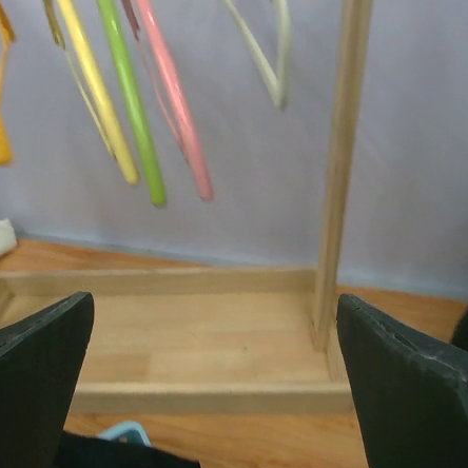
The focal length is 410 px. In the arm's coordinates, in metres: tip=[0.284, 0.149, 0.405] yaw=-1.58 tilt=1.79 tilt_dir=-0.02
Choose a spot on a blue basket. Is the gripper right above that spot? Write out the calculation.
Blue basket: pixel (132, 432)
Going straight down, the gripper lands: below the picture
Gap right in the picture ≈ -0.117 m
Gap up in the picture ≈ 0.126 m
Picture right, in the arm's axes = (cos(yaw), sin(yaw)) = (cos(-1.58), sin(-1.58)) = (-0.009, -1.000)
Picture up, in the arm's axes = (-sin(yaw), cos(yaw)) = (1.000, -0.009)
Move = gap right * picture right + gap up * picture up = -0.117 * (-0.009, -1.000) + 0.126 * (1.000, -0.009) = (0.127, 0.116) m
New position = tip + move = (0.284, 0.149) + (0.127, 0.116) = (0.411, 0.265) m
Distance to move = sqrt(0.127^2 + 0.116^2) = 0.172 m
Lined up (within 0.02 m)? 0.172 >= 0.02, so no
